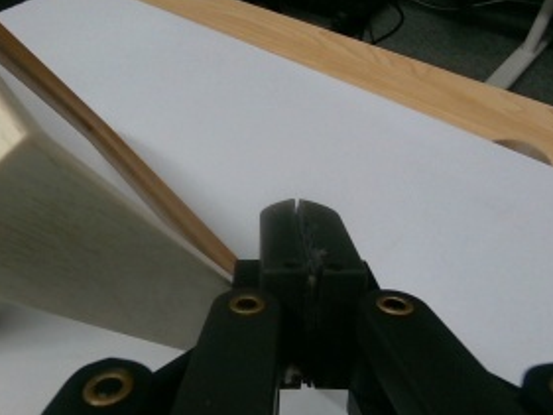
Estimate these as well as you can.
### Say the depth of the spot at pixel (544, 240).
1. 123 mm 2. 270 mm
2.

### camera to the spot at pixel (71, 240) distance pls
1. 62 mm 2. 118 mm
1.

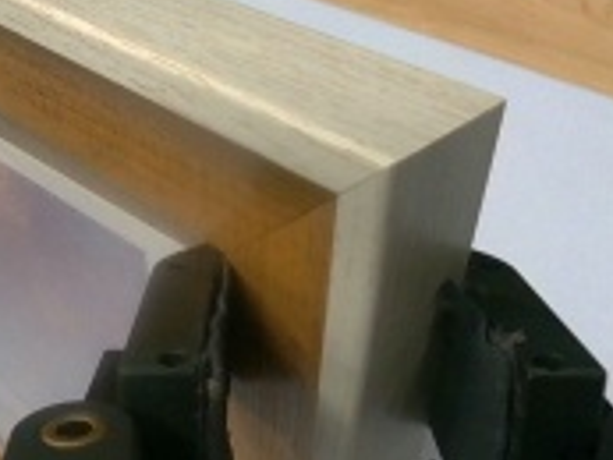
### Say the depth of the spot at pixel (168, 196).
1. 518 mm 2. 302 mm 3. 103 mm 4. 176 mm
3.

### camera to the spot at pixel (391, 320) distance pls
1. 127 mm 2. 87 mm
2.

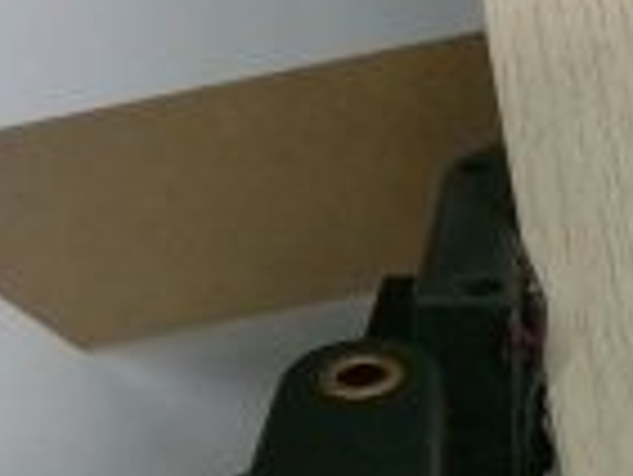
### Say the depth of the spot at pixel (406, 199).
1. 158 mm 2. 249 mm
2.

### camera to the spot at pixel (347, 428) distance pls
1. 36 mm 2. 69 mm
2.

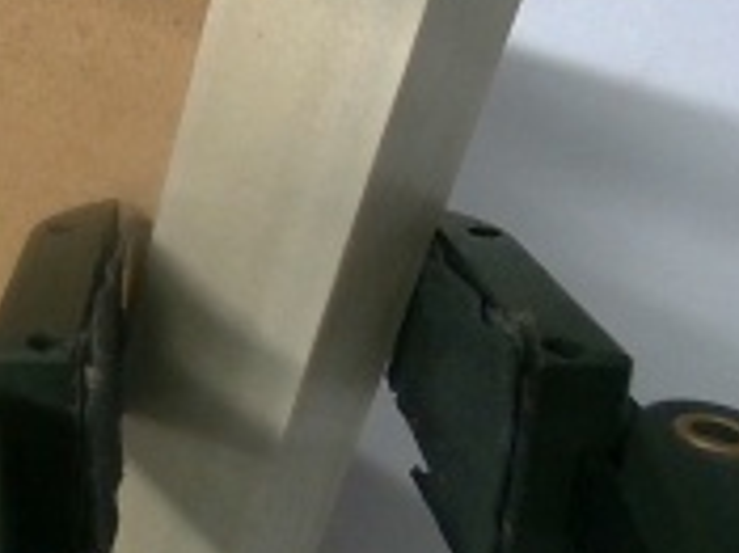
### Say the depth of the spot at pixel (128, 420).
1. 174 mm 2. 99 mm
2.

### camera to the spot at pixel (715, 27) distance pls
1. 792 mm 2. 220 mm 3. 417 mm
2.

